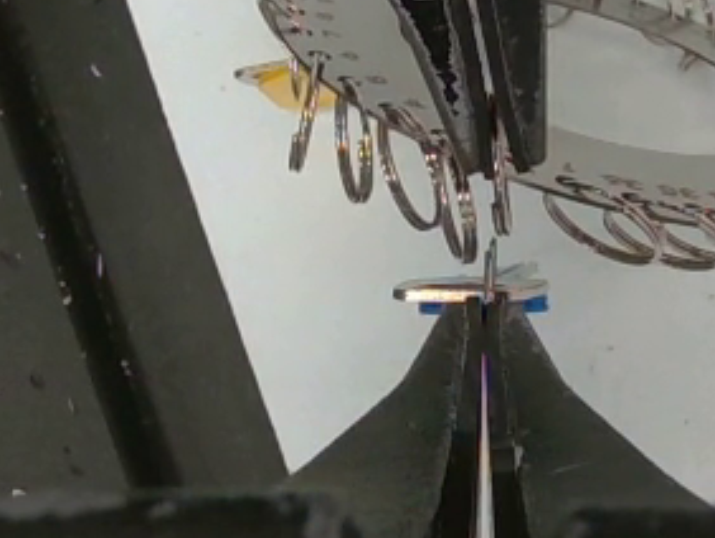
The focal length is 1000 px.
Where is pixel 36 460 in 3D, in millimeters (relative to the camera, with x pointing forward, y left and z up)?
(300, 90, -54)

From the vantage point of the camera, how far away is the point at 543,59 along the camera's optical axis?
135 millimetres

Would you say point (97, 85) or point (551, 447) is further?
point (97, 85)

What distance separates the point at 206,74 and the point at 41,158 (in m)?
0.06

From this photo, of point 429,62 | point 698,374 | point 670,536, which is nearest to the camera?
point 670,536

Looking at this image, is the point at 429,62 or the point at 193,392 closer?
the point at 429,62

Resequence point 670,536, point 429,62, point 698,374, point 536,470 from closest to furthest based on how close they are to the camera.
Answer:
point 670,536
point 536,470
point 429,62
point 698,374

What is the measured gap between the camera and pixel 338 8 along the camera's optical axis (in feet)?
0.70

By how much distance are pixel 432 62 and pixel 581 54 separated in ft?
0.54

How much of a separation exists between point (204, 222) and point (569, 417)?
0.21m

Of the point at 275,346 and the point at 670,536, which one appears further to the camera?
the point at 275,346

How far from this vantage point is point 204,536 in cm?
3.5

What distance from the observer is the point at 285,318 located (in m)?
0.30

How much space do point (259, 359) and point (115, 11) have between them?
0.365ft

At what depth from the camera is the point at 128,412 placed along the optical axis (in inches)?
11.98

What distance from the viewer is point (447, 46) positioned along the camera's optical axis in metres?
0.13

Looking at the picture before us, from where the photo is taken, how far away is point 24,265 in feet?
0.98

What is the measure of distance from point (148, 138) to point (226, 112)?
0.084 ft

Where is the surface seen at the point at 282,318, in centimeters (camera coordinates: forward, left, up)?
(29.6, 2.1, -1.4)

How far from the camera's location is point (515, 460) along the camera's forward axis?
86 millimetres

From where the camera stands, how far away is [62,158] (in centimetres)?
30.4

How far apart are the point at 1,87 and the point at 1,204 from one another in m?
0.03

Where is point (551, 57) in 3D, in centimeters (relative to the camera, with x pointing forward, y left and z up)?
(28.4, -5.7, 6.2)
